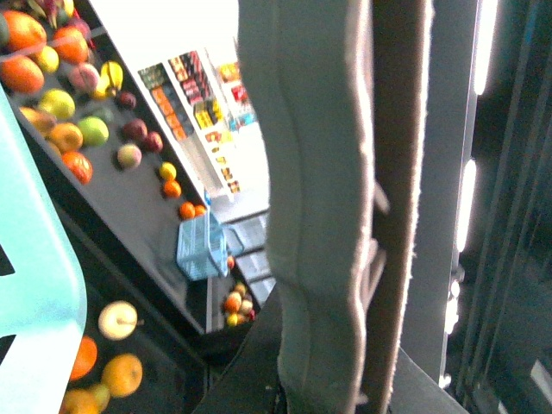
range the surface at <18, 283> to the surface at <435, 389>: 0.227 metres
camera-to-surface at <18, 283> distance: 0.200 metres
the surface at <31, 82> distance from lens: 0.765 metres
depth order the surface at <435, 389> vs the surface at <124, 153> - farther: the surface at <124, 153>
